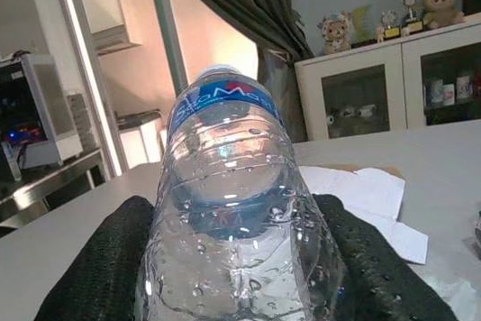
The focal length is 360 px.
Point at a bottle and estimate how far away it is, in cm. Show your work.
Position in the image: (243, 316)
Opposite edges: (150, 232), (328, 232)
Size in pixels = 328 − 150 = 178 px
Real size ≈ 3.9 cm
Depth = focal length × real size ÷ size in pixels = 360 × 3.9 ÷ 178 = 7.9 cm
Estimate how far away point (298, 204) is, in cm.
8.3
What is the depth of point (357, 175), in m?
0.408
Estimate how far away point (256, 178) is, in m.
0.088
